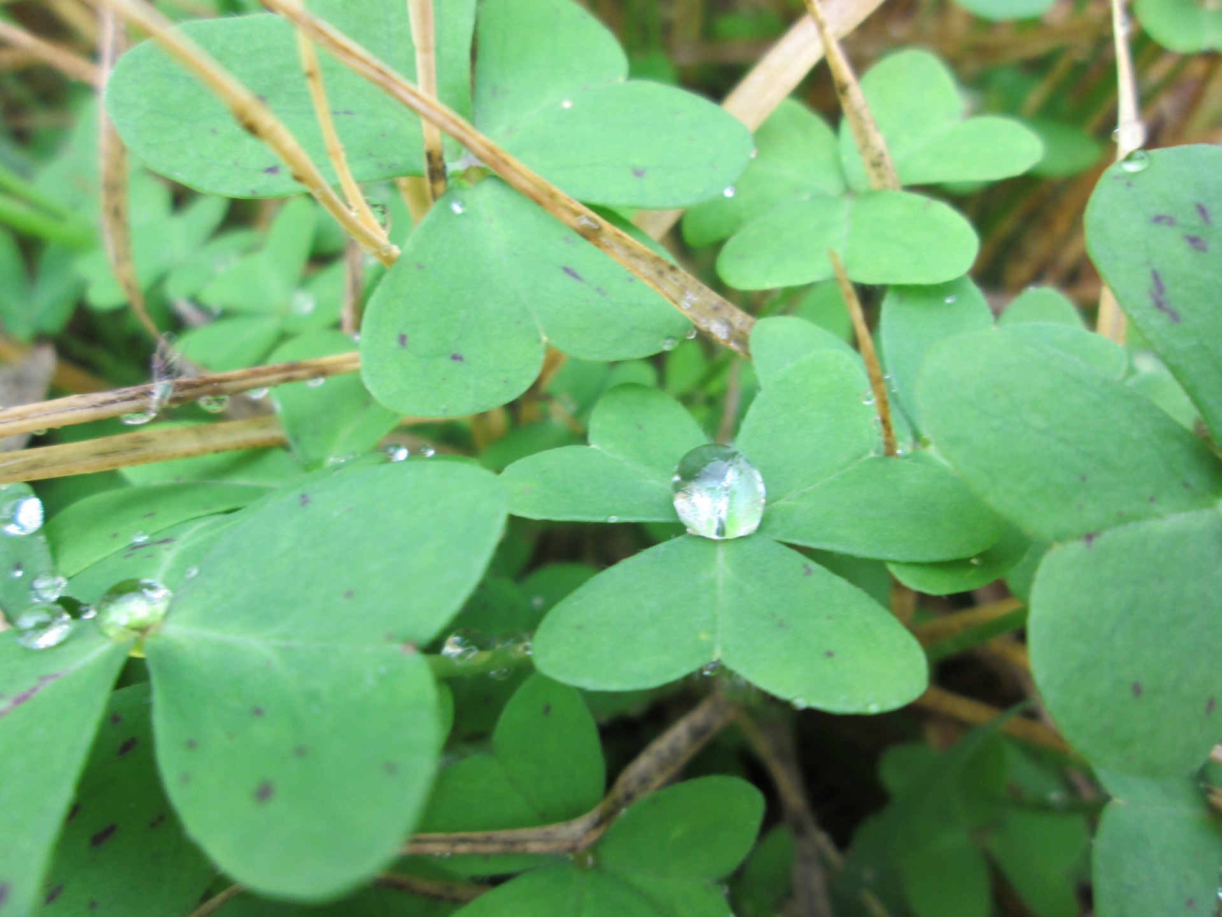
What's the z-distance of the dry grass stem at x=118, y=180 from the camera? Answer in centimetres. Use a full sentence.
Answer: The camera sees the dry grass stem at x=118, y=180 at a depth of 8.2 cm.
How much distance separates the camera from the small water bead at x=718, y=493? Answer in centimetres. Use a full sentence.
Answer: The range from the camera to the small water bead at x=718, y=493 is 5.8 cm.
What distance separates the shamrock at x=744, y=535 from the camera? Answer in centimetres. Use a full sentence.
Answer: Relative to the camera, the shamrock at x=744, y=535 sits at a depth of 5.8 cm.
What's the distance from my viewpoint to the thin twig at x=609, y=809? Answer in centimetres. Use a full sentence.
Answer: The thin twig at x=609, y=809 sits 6.4 cm from the camera.
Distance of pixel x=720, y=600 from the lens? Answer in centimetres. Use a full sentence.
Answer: The distance from the camera to pixel x=720, y=600 is 5.4 cm.
